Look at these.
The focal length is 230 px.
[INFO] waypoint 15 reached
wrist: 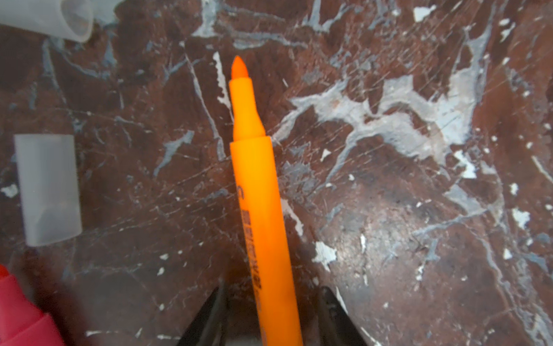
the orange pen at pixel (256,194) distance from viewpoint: 8.1 centimeters
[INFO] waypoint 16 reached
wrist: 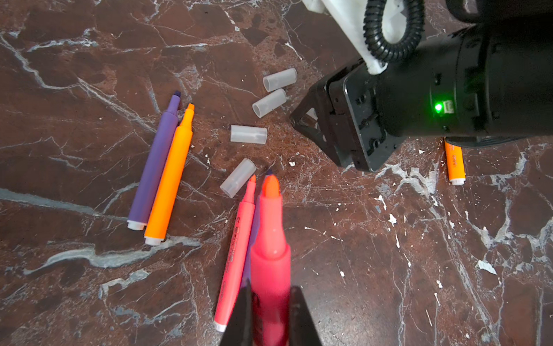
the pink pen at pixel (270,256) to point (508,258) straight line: 37.3 centimeters
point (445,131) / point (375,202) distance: 13.8 centimeters
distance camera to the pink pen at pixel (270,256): 7.1 centimeters
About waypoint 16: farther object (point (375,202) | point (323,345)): point (375,202)
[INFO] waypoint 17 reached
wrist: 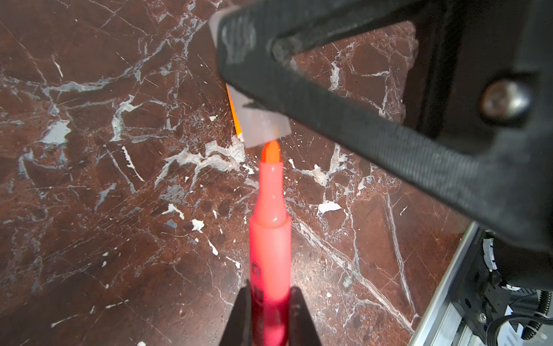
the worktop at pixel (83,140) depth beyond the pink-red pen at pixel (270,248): 10.3 centimeters
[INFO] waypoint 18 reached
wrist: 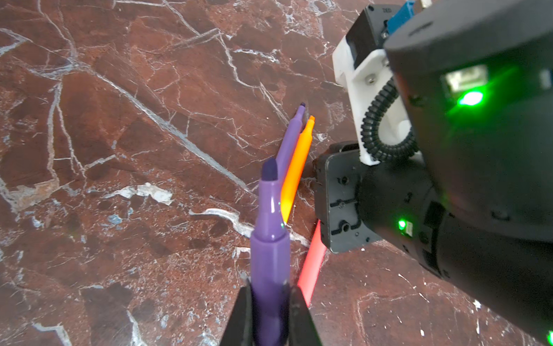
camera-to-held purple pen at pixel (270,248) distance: 7.9 centimeters
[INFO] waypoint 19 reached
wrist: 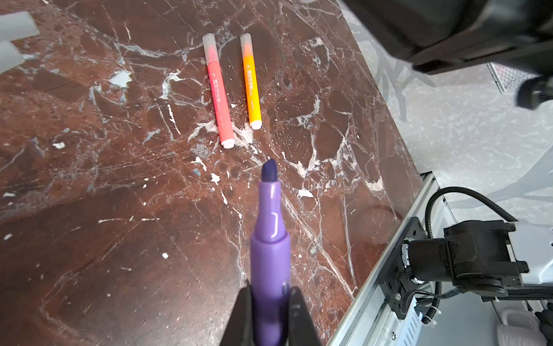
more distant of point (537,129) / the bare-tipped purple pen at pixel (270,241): point (537,129)
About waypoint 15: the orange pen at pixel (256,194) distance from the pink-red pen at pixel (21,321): 10.1 centimeters
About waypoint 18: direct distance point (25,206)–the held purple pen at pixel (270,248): 23.1 centimeters
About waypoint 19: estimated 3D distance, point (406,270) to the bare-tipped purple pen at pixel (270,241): 41.9 centimeters
